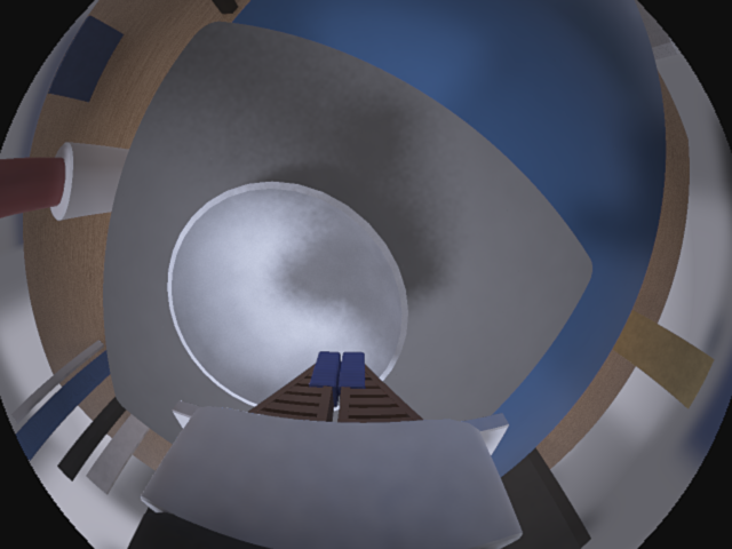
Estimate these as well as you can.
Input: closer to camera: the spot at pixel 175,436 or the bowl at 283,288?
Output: The bowl at 283,288.
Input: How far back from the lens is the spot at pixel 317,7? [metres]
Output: 0.097m.
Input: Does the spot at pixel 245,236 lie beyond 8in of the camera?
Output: No.
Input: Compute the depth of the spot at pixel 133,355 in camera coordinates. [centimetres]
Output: 16.5cm.
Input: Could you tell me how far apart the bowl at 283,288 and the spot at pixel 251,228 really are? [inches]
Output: 1.8in.
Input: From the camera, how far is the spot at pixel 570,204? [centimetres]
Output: 15.0cm.
